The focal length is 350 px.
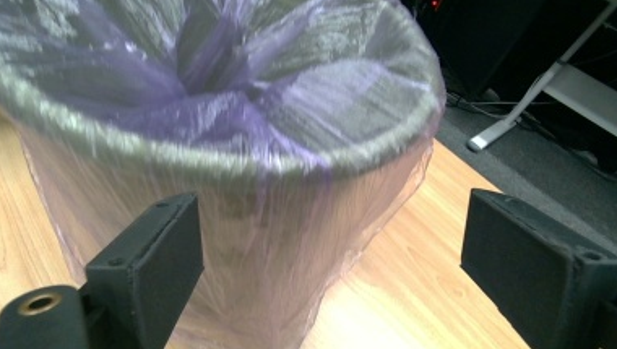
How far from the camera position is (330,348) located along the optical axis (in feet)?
0.90

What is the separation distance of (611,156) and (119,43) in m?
2.23

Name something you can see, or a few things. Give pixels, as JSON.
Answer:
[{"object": "bag-covered bin", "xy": [226, 150]}]

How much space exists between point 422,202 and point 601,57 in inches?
66.91

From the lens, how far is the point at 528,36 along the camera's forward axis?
147.6cm

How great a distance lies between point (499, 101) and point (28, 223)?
2.04 metres

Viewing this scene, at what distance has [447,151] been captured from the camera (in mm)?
485

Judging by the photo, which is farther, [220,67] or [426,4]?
[426,4]

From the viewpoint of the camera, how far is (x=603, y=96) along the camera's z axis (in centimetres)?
155.0

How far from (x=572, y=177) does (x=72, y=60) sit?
2043mm

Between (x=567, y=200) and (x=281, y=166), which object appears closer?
(x=281, y=166)

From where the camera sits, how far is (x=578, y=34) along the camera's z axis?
4.880 feet

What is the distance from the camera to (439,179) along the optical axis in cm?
44.2

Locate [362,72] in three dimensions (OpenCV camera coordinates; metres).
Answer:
(0.026, -0.048, 0.168)

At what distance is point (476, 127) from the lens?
1.76 meters

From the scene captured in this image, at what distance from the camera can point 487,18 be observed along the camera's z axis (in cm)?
157.6

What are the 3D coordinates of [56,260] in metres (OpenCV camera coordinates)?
(-0.193, 0.066, 0.262)

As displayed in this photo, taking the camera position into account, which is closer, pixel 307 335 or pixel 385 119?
pixel 385 119
